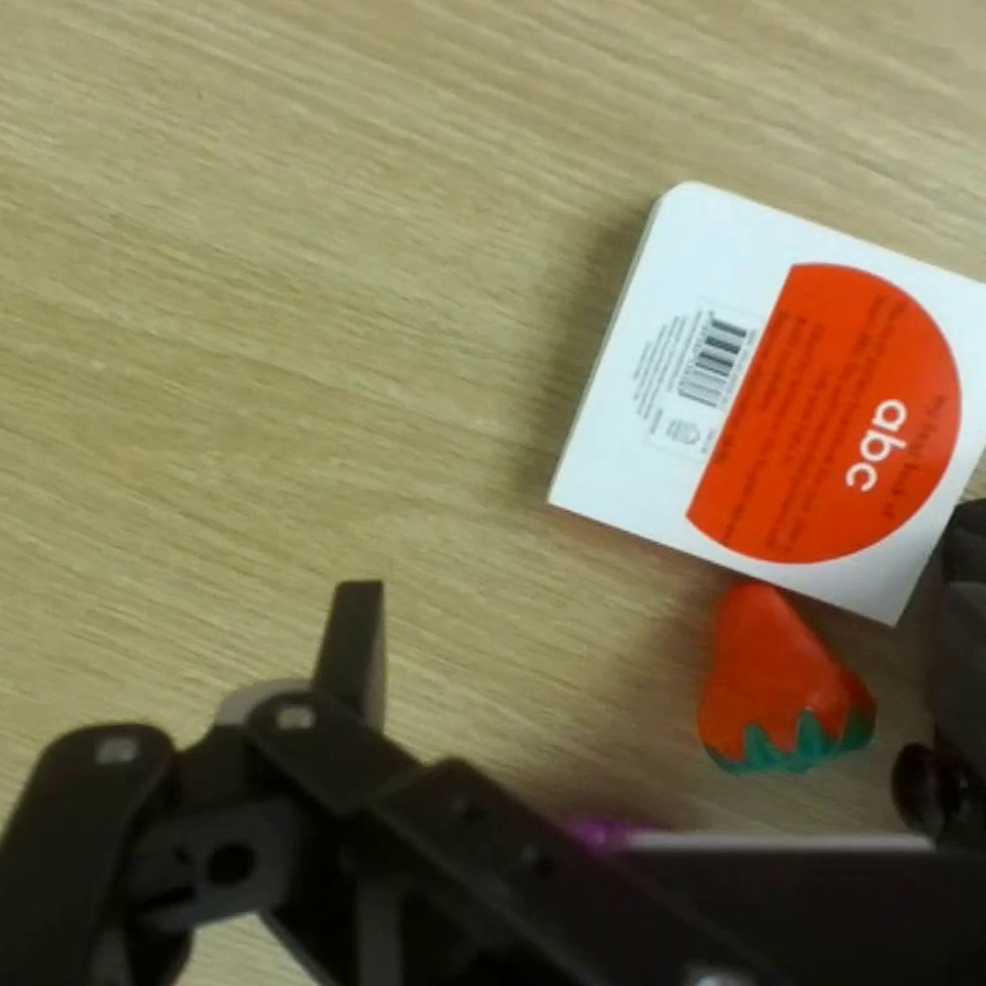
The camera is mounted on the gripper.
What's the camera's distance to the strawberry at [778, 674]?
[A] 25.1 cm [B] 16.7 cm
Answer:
[A]
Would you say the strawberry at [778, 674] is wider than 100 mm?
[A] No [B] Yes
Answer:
[A]
